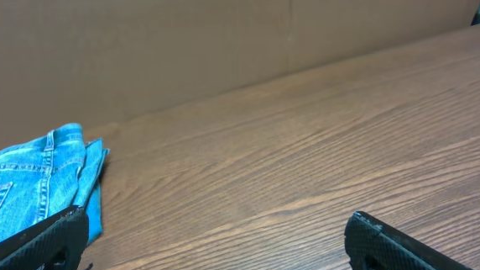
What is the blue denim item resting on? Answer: The blue denim item is on a brown wood-grain surface.
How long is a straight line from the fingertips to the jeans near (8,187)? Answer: roughly 369 mm
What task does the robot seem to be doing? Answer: Handling or folding clothing
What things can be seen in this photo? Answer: Folded blue denim, wood-grain surface, plain wall or panel, black gripper fingers
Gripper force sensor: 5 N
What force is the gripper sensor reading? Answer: The gripper force sensor reads 5 N.
